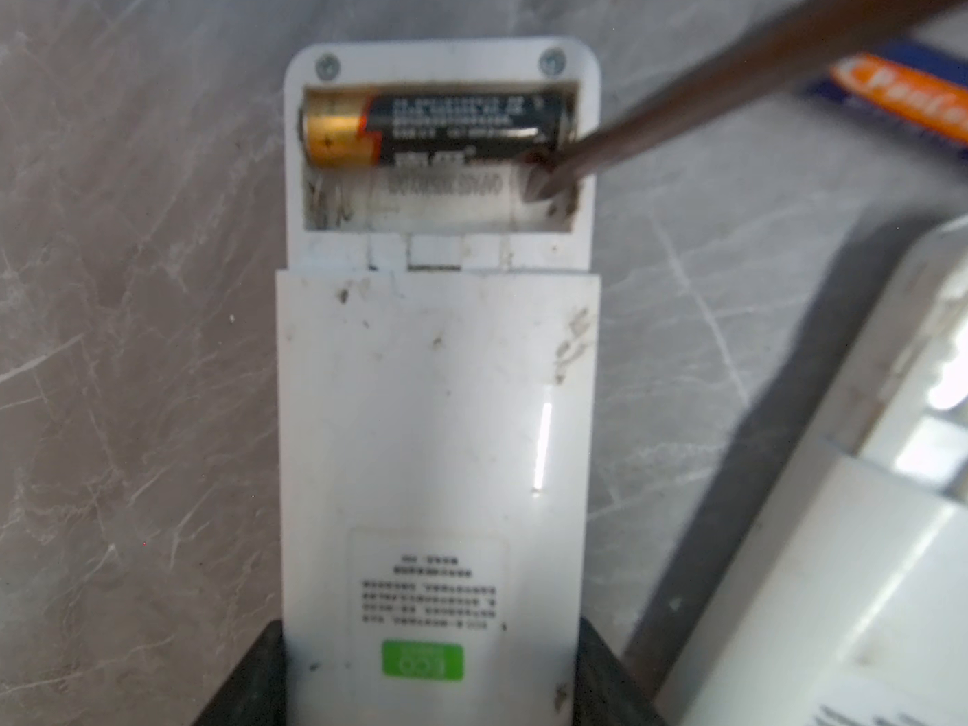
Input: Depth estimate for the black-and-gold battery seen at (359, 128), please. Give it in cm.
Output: Its depth is about 7.6 cm.
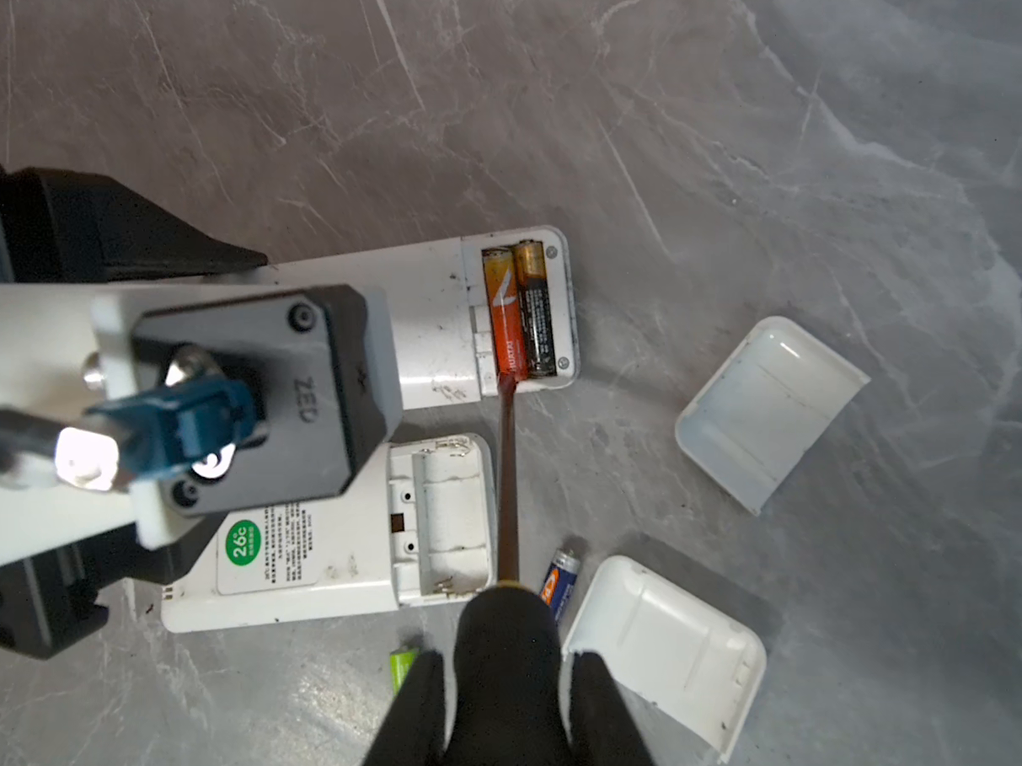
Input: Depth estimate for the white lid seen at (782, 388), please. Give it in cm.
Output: Its depth is about 19.4 cm.
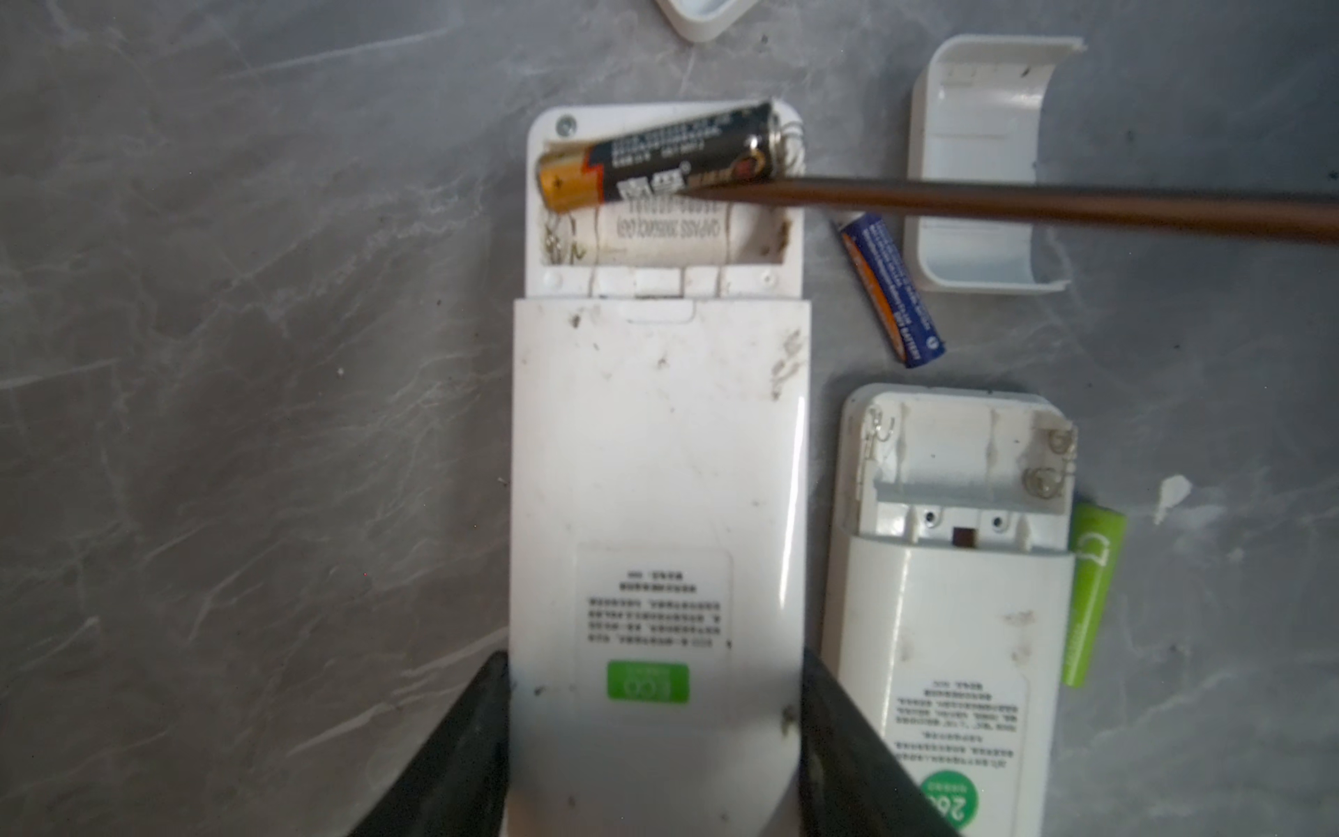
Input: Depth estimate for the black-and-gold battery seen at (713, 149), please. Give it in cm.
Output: Its depth is about 8.3 cm.
